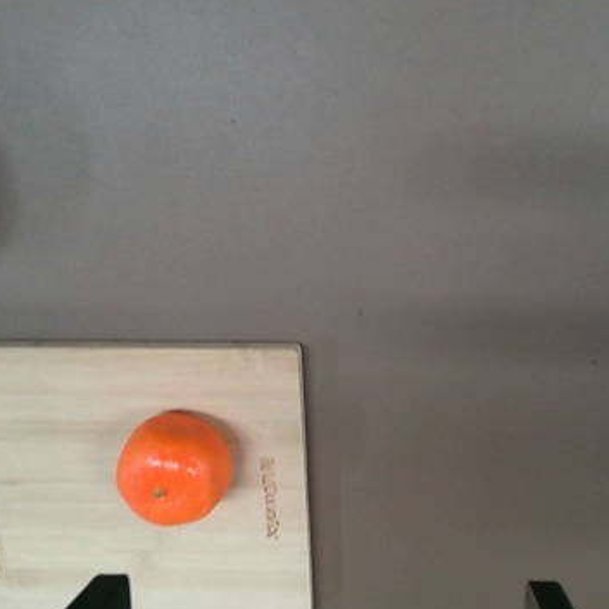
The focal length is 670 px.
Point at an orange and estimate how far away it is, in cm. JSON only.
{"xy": [176, 459], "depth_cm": 43.0}
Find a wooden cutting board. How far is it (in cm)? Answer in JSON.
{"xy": [42, 416], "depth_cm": 48.0}
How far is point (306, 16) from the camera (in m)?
0.397
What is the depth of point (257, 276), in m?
0.453
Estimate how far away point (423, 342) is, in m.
0.467
